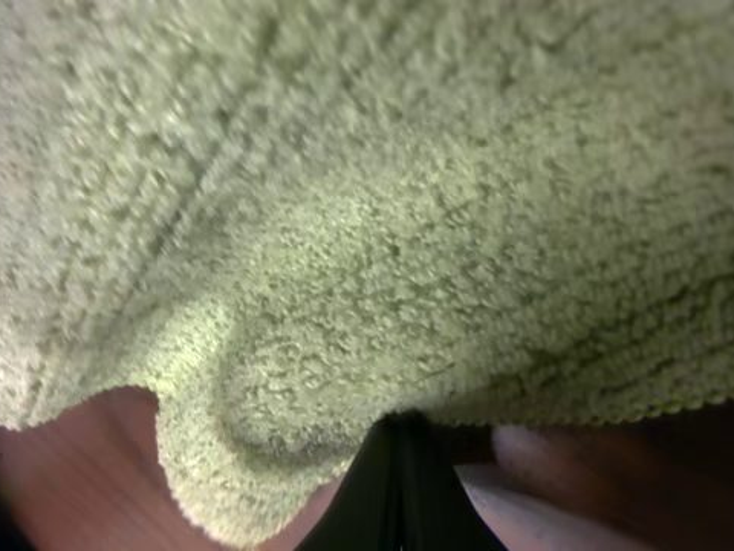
The point at (317, 414) and the point at (610, 305): which is further from the camera? point at (317, 414)
distance from camera to the point at (525, 144)? Use mm. 64
Tell me how far into the scene the point at (672, 410) sits, measured from the camera. Use mm. 67
Estimate the distance from the camera to the point at (291, 51). Use mm. 68
